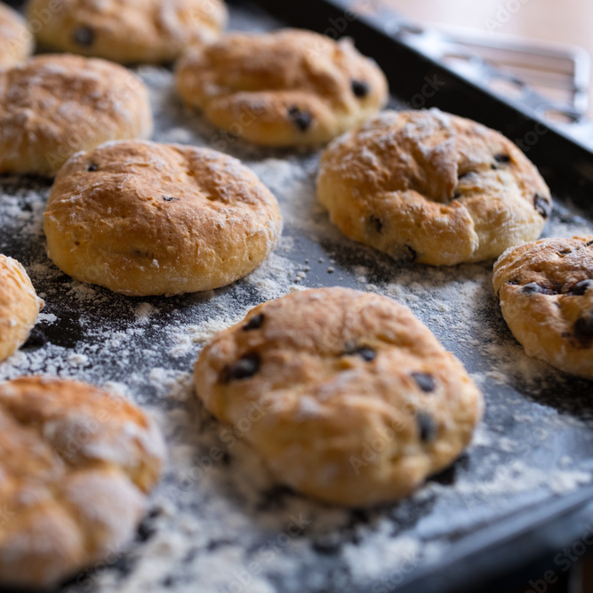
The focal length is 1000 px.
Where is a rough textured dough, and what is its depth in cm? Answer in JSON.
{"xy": [341, 395], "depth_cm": 25.2}
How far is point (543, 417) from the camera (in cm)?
27.5
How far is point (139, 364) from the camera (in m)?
0.29
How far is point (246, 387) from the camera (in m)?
0.26
